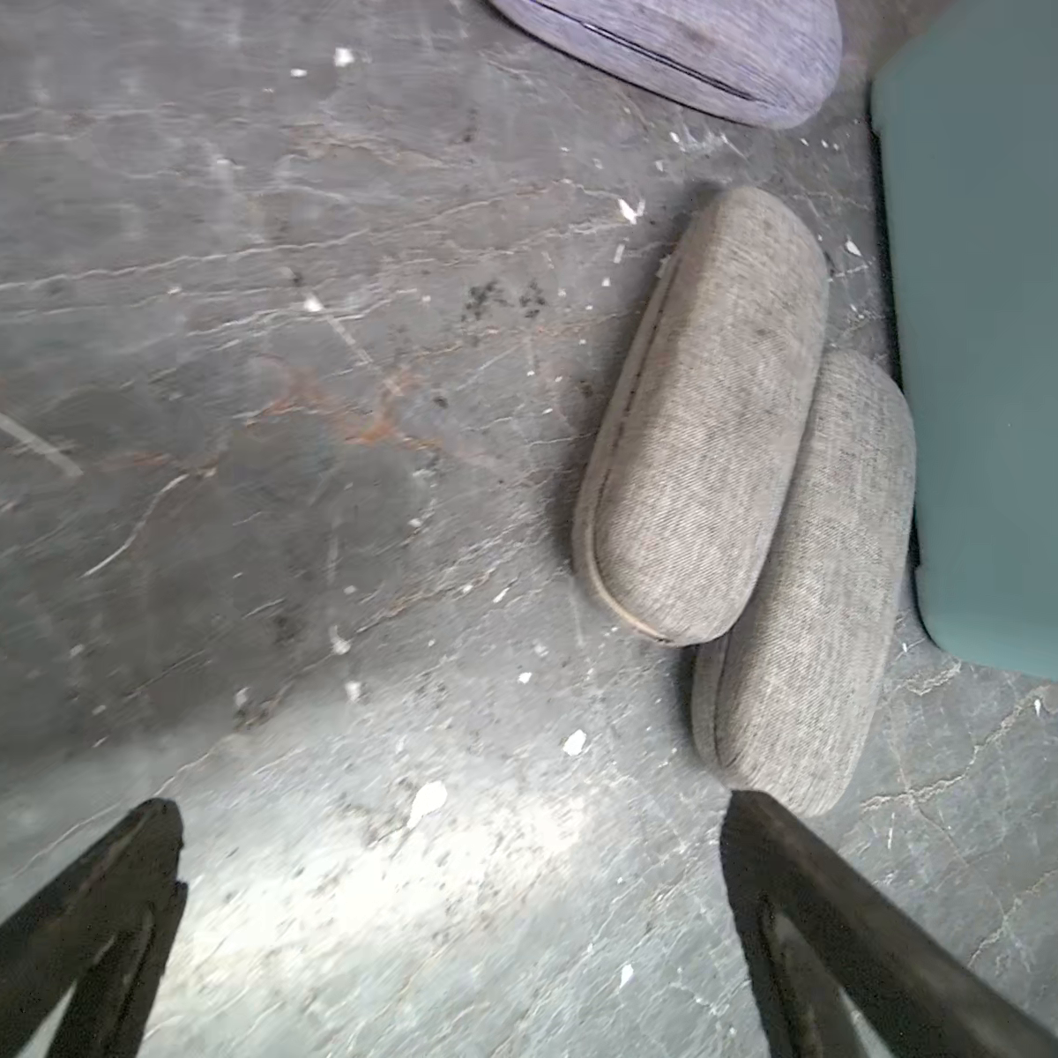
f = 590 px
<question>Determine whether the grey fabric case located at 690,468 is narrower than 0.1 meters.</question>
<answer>Yes.</answer>
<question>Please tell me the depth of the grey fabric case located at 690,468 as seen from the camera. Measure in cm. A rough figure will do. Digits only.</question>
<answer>18</answer>
